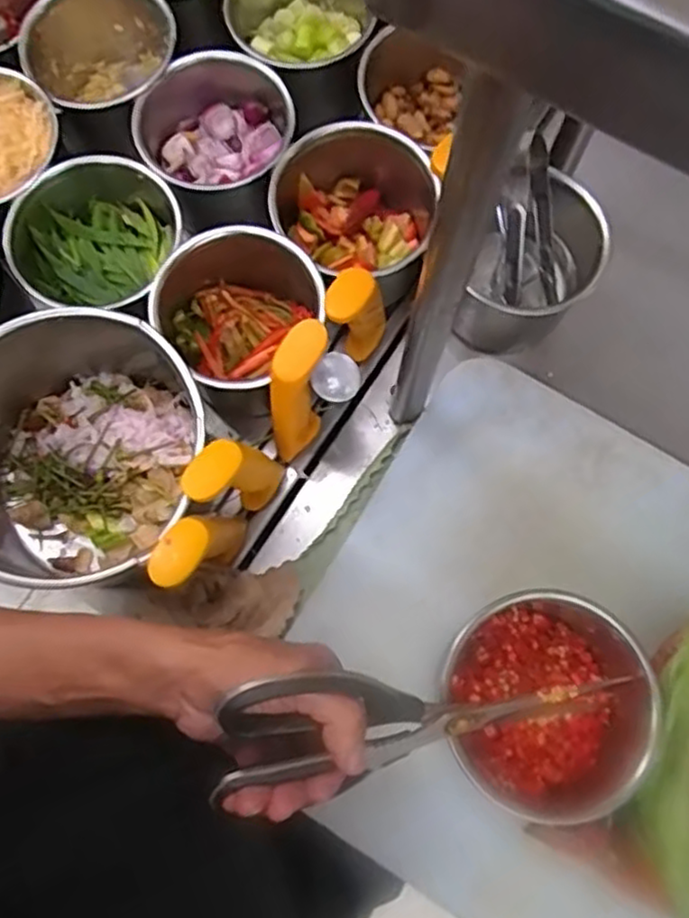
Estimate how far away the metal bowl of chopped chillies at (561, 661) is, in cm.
44.5
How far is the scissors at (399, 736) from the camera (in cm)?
38.8
